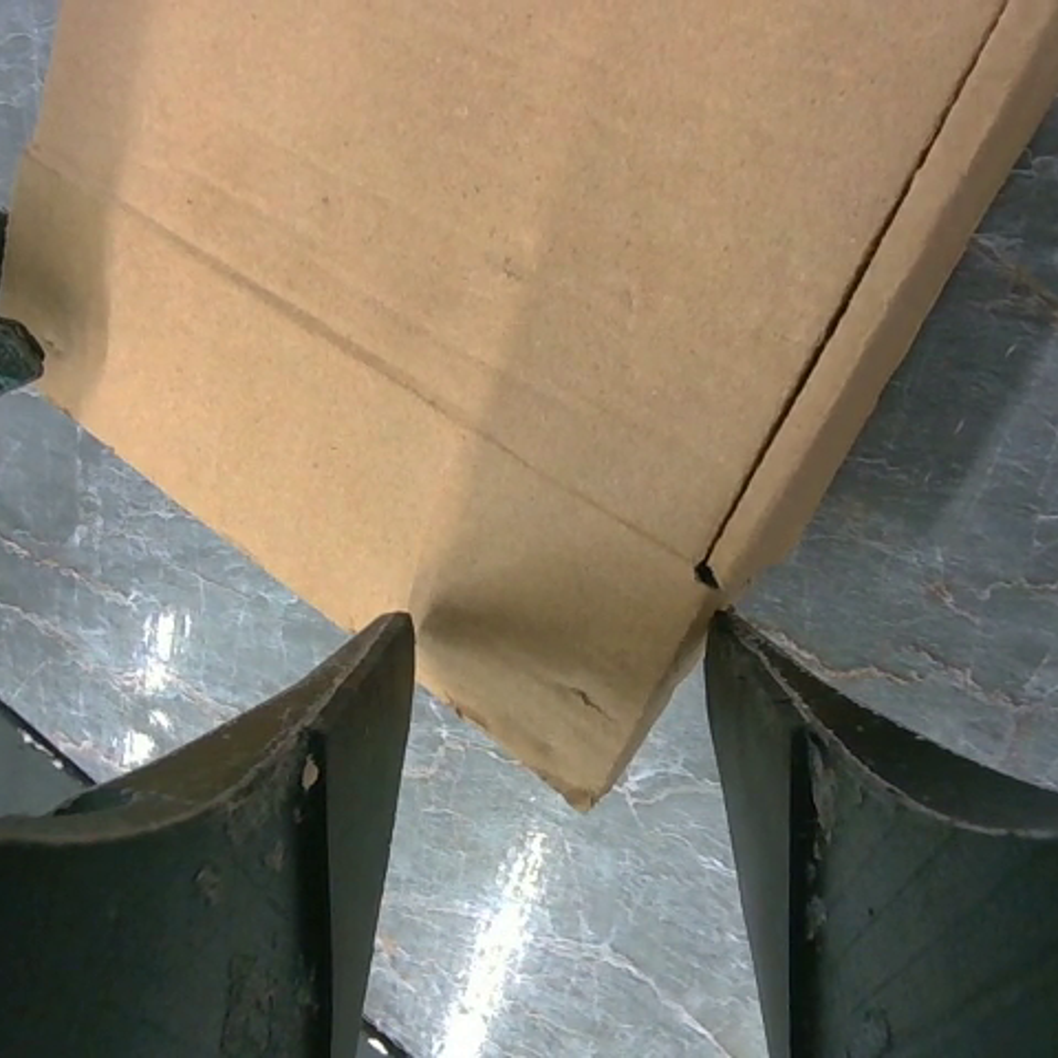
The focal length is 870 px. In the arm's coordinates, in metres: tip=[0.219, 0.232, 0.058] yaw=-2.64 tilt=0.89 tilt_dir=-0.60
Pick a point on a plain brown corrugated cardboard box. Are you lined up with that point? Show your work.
Plain brown corrugated cardboard box: at (508, 309)
Where the gripper would land if it went straight down: (556, 635)
Offset right in the picture ≈ -0.002 m
Offset up in the picture ≈ 0.055 m
Picture right, in the arm's axes = (cos(yaw), sin(yaw)) = (cos(-2.64), sin(-2.64)) = (-0.877, -0.481)
Picture up, in the arm's axes = (-sin(yaw), cos(yaw)) = (0.481, -0.877)
Move = offset right × picture right + offset up × picture up = -0.002 × (-0.877, -0.481) + 0.055 × (0.481, -0.877) = (0.028, -0.047) m
New position = tip + move = (0.219, 0.232) + (0.028, -0.047) = (0.247, 0.185) m
Length of the move = √(0.028² + (-0.047)²) = 0.055 m
Lined up (within 0.02 m)? 0.055 ≥ 0.02, so no
